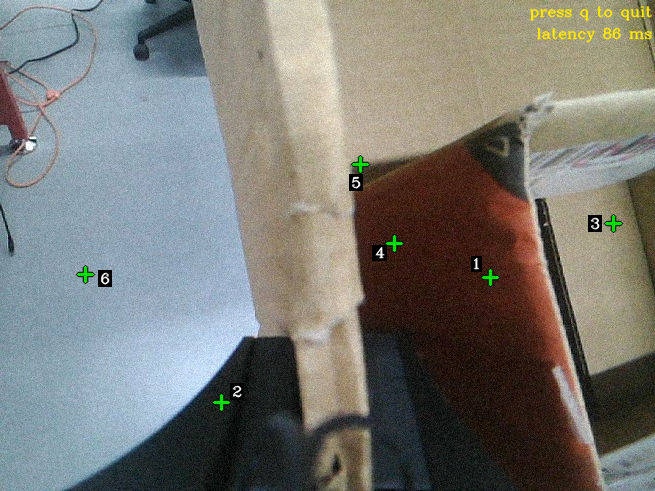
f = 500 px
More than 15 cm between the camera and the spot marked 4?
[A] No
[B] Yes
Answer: [B]
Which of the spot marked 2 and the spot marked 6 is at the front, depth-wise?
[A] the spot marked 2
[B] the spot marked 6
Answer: [A]
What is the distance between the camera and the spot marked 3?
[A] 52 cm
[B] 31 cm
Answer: [B]
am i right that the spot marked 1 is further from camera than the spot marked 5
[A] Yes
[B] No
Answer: [B]
